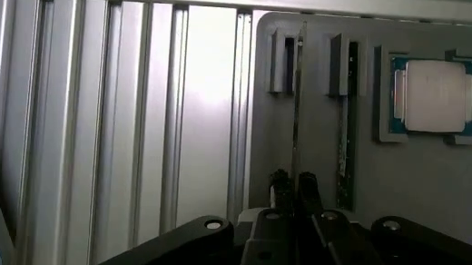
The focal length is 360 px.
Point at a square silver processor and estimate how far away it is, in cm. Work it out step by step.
Position in the image: (433, 90)
Edges: (433, 60), (433, 132)
Apparent span = 132 − 60 = 72 px
Real span ≈ 4.2 cm
Depth = focal length × real span / apparent span = 360 × 4.2 / 72 = 21.0 cm
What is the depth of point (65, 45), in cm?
21.2
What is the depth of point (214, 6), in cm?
22.3
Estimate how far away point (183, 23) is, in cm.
22.3
